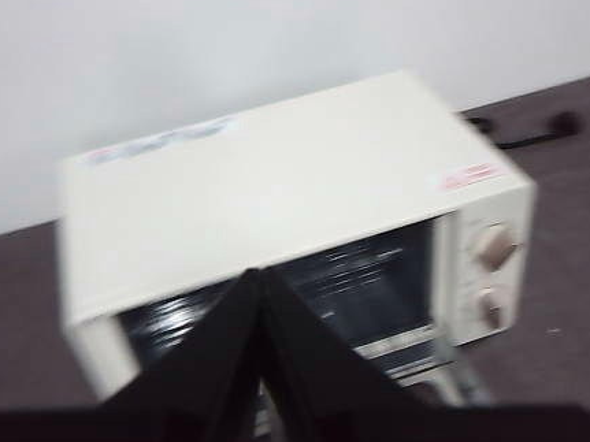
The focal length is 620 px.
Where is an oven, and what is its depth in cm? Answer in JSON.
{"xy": [290, 184], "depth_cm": 51.7}
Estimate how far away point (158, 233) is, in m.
0.490
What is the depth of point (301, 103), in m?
0.618
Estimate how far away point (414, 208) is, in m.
0.471
